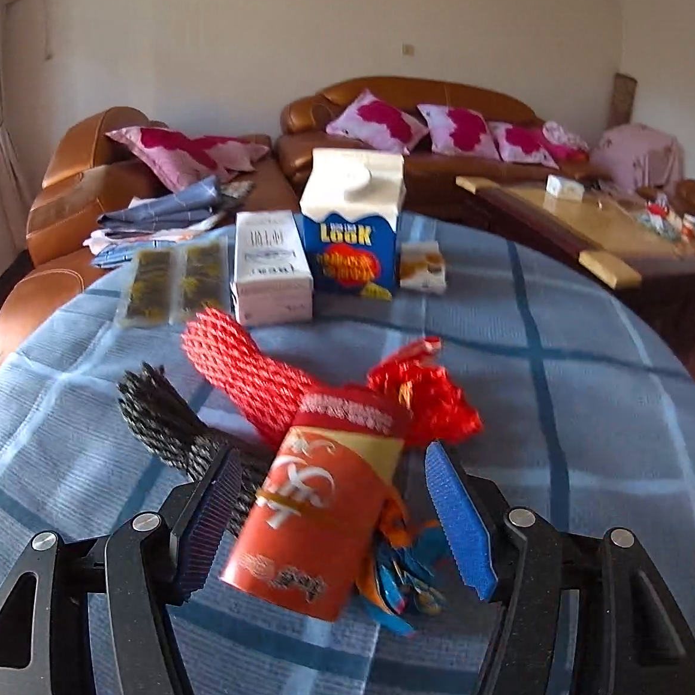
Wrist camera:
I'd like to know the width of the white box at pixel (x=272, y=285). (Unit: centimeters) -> 5.3 cm
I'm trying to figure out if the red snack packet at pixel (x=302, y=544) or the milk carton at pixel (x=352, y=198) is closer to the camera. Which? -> the red snack packet
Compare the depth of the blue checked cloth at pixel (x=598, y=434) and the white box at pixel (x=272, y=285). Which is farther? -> the white box
